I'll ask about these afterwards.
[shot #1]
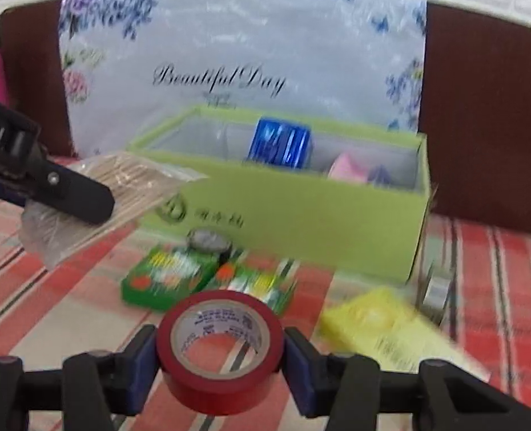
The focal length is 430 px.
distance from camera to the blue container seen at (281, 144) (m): 0.44
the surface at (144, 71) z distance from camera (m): 0.51
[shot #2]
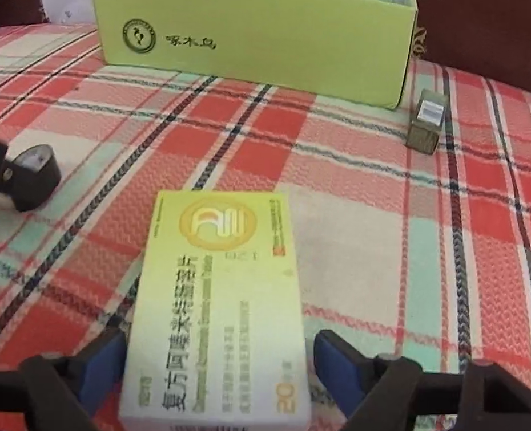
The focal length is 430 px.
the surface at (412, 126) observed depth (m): 0.28
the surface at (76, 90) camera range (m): 0.33
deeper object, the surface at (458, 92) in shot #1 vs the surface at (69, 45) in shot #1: surface at (69, 45) in shot #1
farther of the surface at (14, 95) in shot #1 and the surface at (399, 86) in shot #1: surface at (14, 95) in shot #1
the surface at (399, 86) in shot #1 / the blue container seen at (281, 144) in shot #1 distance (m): 0.15
